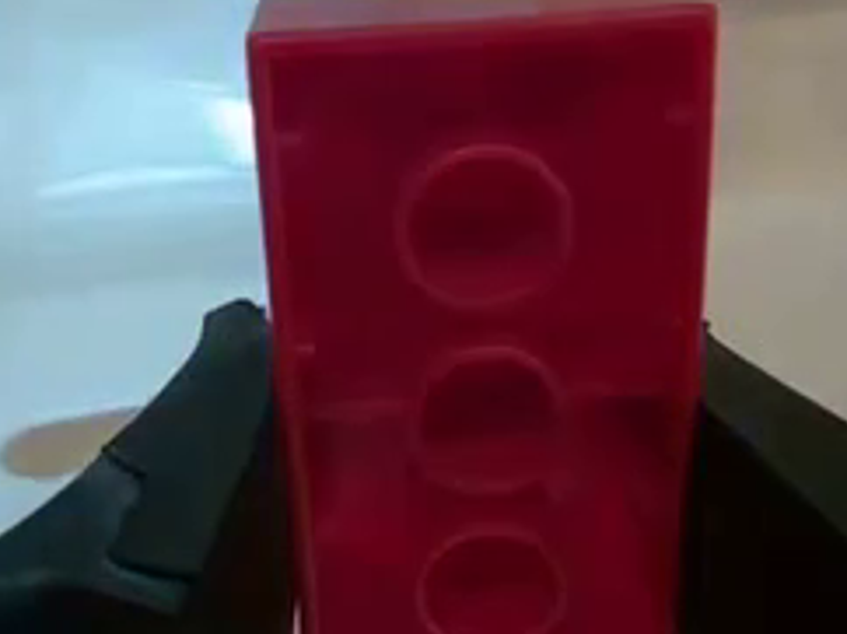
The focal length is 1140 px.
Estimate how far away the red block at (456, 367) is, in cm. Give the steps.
Real span: about 3.1 cm
Edges: (278, 377), (697, 354)
Apparent span = sqrt((697 - 278)^2 + (377 - 354)^2) = 420 px
Depth = focal length * real span / apparent span = 1140 * 3.1 / 420 = 8.4 cm
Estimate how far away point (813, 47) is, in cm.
26.7
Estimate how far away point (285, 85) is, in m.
0.08
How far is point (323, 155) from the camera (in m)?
0.08
